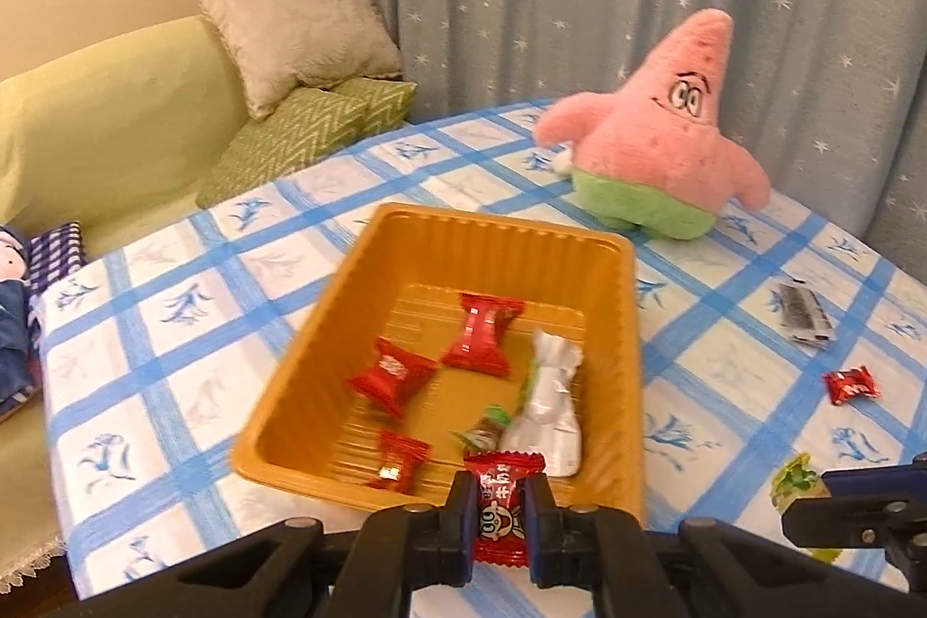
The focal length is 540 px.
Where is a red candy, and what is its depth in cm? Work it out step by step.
Pixel: (487, 315)
Edge pixels: (474, 370), (491, 296)
Size in pixels = √((491 - 474)² + (370 - 296)²) = 76 px
True size ≈ 5.7 cm
Depth = focal length × true size / size in pixels = 540 × 5.7 / 76 = 40.5 cm
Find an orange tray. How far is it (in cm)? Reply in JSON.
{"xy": [307, 438], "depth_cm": 30.9}
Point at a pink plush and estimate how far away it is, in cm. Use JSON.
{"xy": [655, 135], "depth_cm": 45.1}
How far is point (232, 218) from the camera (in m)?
0.52
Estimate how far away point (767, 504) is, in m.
0.33
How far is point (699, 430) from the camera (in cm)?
36.9
